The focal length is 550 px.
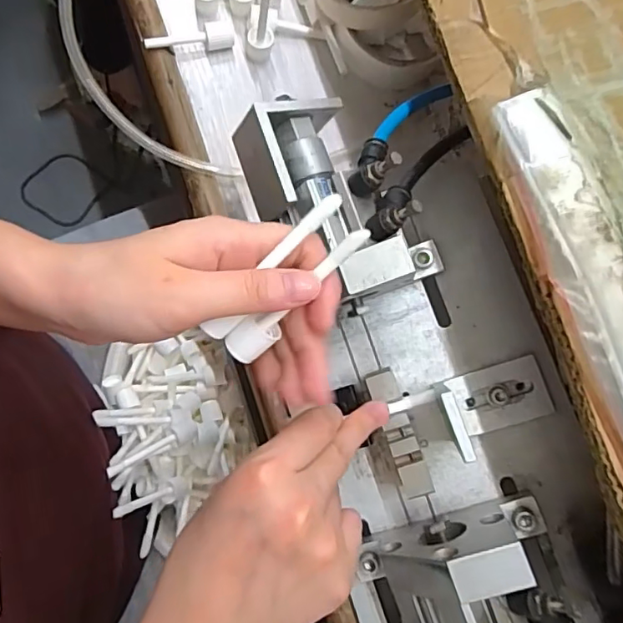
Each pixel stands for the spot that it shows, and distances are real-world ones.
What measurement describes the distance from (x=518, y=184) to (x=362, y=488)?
0.659 ft

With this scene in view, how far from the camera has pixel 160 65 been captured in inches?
15.24

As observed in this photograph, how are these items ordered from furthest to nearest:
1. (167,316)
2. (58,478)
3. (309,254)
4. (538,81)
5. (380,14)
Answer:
(380,14) > (58,478) > (538,81) > (309,254) > (167,316)

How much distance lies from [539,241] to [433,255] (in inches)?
3.26

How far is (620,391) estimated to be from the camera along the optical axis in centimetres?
23.9

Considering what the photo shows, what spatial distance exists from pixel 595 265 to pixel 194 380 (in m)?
0.351

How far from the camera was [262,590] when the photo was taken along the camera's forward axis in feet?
0.754

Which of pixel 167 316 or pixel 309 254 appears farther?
pixel 309 254

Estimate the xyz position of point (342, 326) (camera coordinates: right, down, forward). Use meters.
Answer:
(0.019, 0.009, 0.351)

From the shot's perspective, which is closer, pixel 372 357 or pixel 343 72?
pixel 372 357

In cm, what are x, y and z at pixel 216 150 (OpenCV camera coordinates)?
(-6.9, -11.6, 38.3)

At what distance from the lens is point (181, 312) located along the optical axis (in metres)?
0.212

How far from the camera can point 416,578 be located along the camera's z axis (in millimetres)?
289

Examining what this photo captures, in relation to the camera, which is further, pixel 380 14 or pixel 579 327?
pixel 380 14

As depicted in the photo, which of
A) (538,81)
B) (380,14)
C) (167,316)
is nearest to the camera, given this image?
(167,316)

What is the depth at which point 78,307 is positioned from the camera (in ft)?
0.701

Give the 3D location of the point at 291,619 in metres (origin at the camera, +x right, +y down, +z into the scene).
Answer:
(-0.010, 0.128, 0.234)

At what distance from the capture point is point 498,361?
0.336m

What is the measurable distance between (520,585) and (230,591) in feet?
0.445

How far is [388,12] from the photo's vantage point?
376 millimetres

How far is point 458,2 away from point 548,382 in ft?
0.707

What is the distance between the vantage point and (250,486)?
234 mm

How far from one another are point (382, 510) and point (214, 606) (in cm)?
14.2
